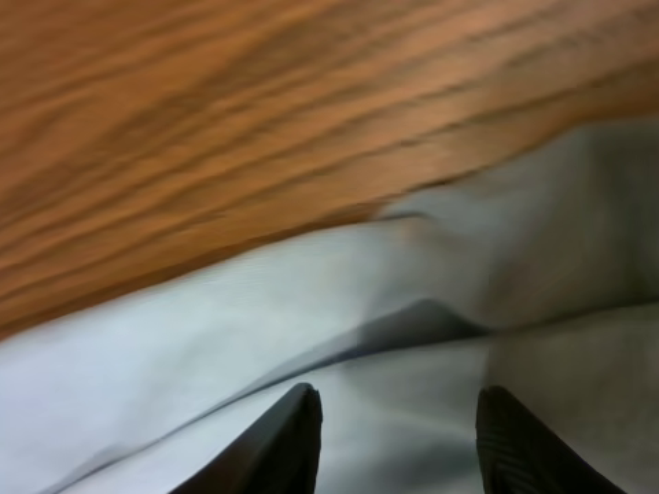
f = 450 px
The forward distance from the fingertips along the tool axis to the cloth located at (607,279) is 2.1 cm.
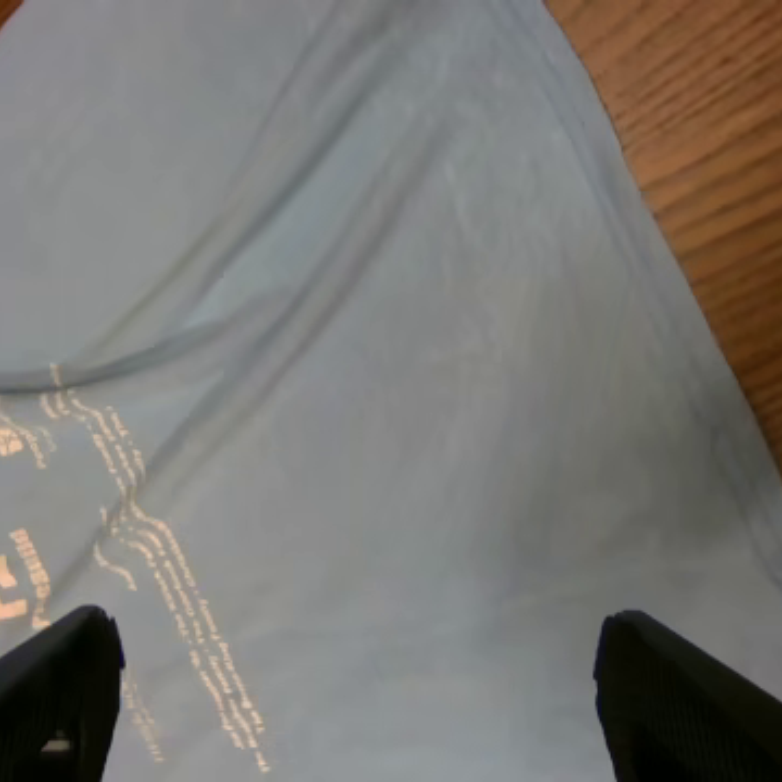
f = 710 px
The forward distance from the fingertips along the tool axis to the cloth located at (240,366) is 20.8 cm.
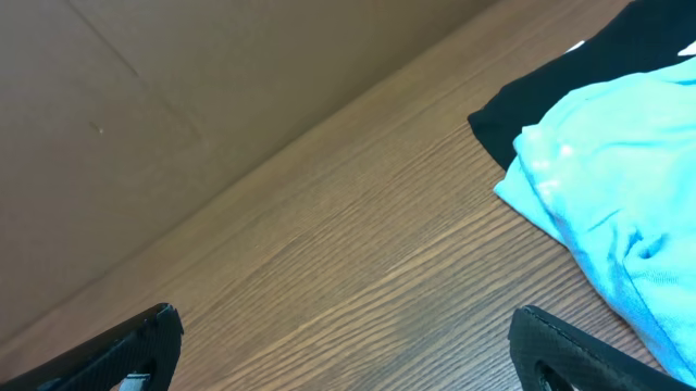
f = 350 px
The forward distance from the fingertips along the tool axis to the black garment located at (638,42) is 30.2 cm.
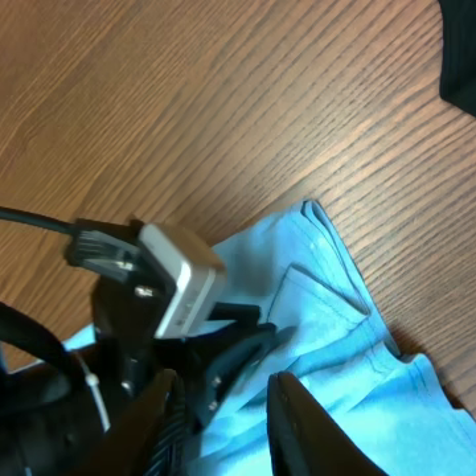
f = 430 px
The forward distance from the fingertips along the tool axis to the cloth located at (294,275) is 20.8 cm.
